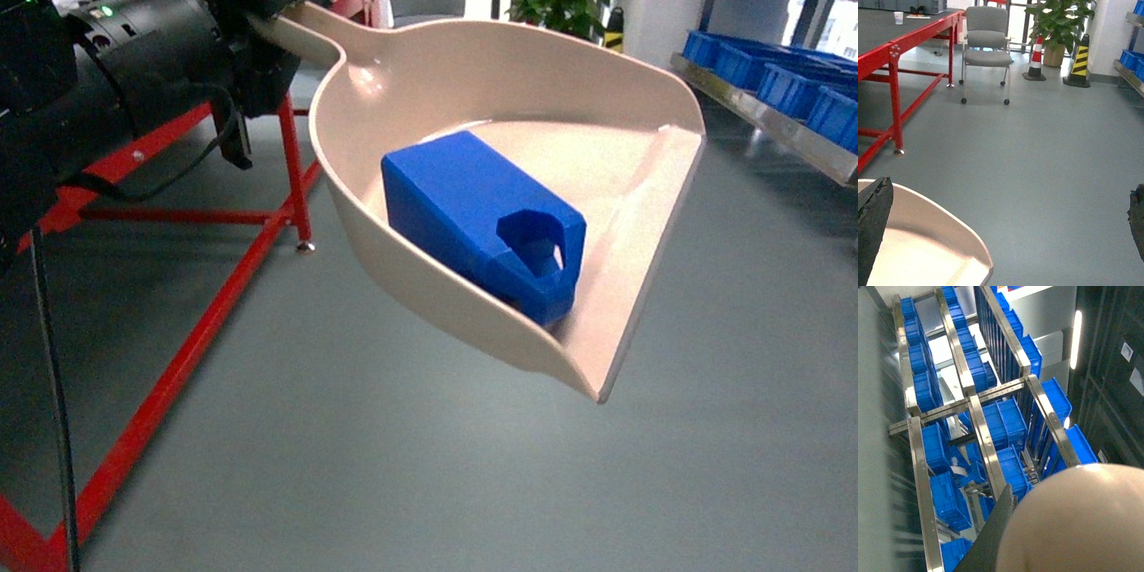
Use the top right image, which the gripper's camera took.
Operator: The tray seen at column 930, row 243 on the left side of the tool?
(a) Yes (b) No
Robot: a
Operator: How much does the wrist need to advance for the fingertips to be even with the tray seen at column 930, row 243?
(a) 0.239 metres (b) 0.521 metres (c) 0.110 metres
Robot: c
